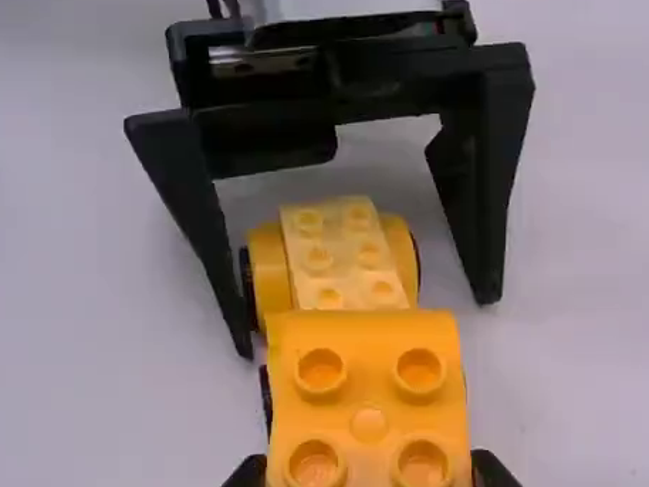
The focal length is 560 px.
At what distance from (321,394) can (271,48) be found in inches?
4.74

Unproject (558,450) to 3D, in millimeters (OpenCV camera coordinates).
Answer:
(77, 68, 172)

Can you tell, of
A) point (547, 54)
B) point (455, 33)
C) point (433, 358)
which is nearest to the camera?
point (433, 358)

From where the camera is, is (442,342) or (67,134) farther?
(67,134)

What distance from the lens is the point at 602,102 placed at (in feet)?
1.017

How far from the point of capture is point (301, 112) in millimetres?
202

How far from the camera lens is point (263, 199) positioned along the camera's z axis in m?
0.249

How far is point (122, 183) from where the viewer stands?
0.252 m

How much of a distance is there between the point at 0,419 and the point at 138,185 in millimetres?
111

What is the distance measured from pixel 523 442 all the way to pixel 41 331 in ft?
0.554

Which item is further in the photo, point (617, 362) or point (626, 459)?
point (617, 362)

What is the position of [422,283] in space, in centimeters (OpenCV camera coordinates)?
(3.9, 1.6, 21.9)

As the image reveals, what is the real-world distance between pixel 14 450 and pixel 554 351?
18.2 cm

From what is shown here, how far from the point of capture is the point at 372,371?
0.308 feet

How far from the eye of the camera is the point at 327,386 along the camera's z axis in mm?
90

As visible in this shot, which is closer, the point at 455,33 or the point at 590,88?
the point at 455,33

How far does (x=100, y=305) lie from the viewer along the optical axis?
0.208m

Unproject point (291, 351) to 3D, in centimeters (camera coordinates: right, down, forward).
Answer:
(-0.6, 1.9, 9.7)

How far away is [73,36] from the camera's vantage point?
33.2cm

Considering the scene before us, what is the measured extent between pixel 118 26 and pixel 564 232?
0.902 feet

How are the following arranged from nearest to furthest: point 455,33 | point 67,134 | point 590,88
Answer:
point 455,33 → point 67,134 → point 590,88

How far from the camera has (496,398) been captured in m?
0.185

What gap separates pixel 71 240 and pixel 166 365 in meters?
0.073
